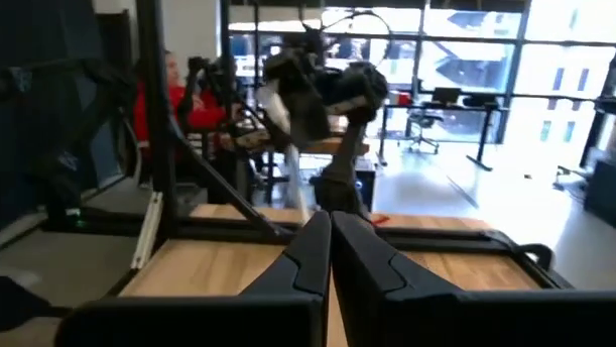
Question: What's the camera's distance to the point at (369, 270) (m)? Answer in a sentence.
Answer: From the viewpoint of this photo, the point at (369, 270) is 0.07 metres away.

Question: Estimate depth: the point at (37, 50). Report lengths in m. Use a full sentence.
Answer: The distance from the camera to the point at (37, 50) comes out to 2.54 metres.

Question: How far are the point at (125, 271) and the point at (37, 50) from each other (m)? Answer in a sentence.
Answer: A straight line from the point at (125, 271) to the point at (37, 50) would be 2.91 metres long.

Question: Is the point at (513, 147) nearer to the point the photo was taken from than the point at (113, 30)? Yes or no?
Answer: no

